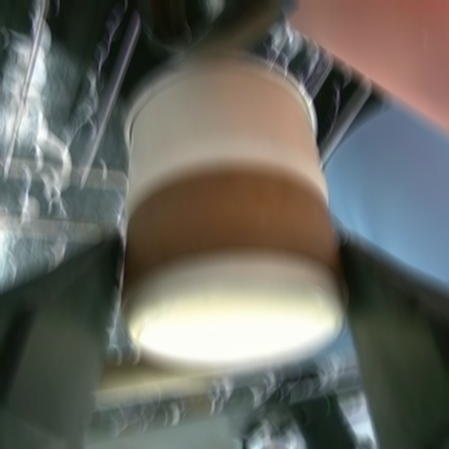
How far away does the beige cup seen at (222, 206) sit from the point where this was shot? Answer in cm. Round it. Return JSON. {"estimate_cm": 12}
